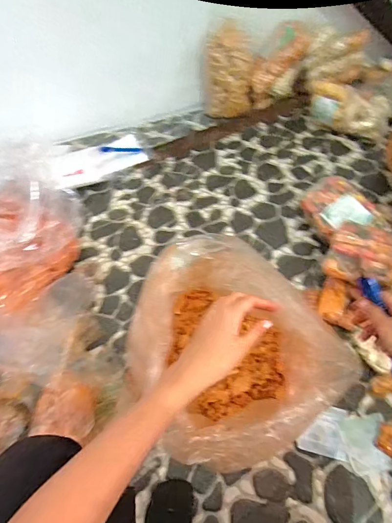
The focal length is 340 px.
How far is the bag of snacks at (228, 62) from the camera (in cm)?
120.8
